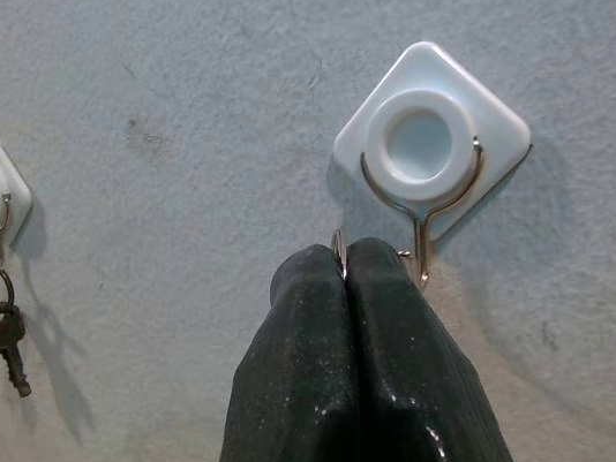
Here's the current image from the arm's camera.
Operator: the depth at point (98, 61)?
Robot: 18.7 cm
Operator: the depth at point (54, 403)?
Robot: 25.5 cm
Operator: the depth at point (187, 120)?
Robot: 17.0 cm
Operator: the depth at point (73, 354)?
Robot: 23.7 cm
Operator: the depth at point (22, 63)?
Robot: 21.2 cm
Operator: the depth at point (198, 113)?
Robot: 16.7 cm
